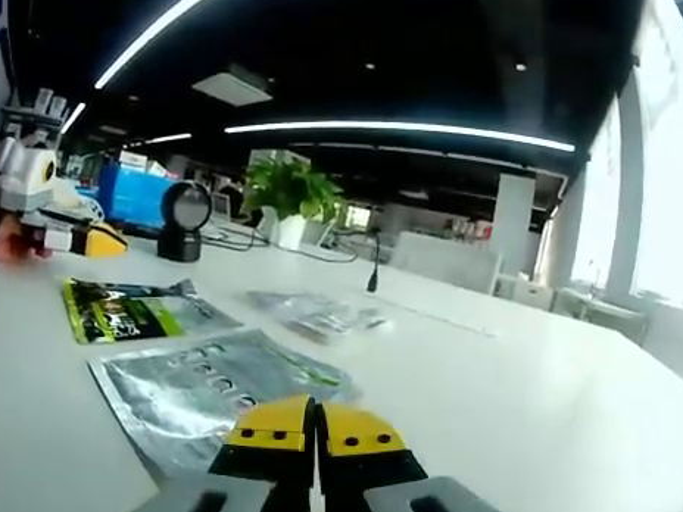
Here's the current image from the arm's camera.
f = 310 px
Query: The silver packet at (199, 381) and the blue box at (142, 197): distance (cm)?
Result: It comes to 73.2 cm.
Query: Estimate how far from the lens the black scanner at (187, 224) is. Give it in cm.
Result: That's 47.7 cm.
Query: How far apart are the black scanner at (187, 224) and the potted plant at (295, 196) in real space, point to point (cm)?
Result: About 54.5 cm.
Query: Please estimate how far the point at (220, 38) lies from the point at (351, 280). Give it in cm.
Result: Close to 359.4 cm.
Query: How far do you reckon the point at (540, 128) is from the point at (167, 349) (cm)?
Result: They're about 430.6 cm apart.
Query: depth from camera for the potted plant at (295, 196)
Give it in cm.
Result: The depth is 99.2 cm.
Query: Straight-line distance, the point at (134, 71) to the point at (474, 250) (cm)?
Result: Roughly 523.2 cm.
